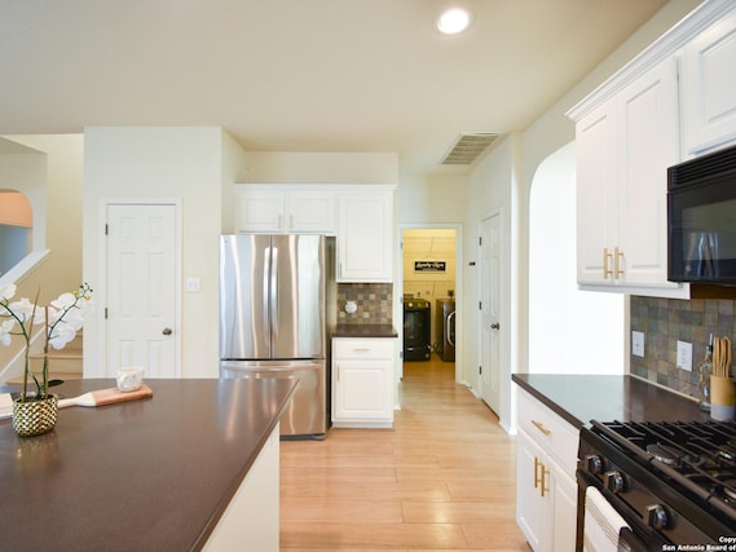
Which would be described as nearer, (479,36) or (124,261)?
(479,36)

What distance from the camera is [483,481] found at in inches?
98.3

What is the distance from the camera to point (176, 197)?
3.12m

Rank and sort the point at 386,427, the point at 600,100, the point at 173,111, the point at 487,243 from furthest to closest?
the point at 487,243, the point at 386,427, the point at 173,111, the point at 600,100

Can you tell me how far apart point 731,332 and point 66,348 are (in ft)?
17.0

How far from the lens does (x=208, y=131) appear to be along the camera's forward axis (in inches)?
123

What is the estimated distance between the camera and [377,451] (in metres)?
2.91

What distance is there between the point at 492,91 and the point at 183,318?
299cm

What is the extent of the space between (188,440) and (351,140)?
2947mm

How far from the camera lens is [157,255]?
3.13 metres

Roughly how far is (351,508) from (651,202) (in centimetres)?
218

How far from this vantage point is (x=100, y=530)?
695 millimetres

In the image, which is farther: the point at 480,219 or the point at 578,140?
the point at 480,219

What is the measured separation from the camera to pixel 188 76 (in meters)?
2.33

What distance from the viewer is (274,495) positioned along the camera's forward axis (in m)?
1.48

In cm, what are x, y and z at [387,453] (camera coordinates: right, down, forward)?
(15, 138, 289)

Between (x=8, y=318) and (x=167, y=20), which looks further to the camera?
(x=167, y=20)

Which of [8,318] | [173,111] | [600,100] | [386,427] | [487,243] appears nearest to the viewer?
[8,318]

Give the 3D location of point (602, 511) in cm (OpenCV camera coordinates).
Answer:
(68, 69, 109)

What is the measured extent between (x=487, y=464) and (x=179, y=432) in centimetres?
232

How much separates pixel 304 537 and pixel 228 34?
2696mm

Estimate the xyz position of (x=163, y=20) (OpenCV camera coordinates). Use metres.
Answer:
(-1.02, -1.27, 1.81)

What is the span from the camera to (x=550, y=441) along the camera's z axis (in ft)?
5.08
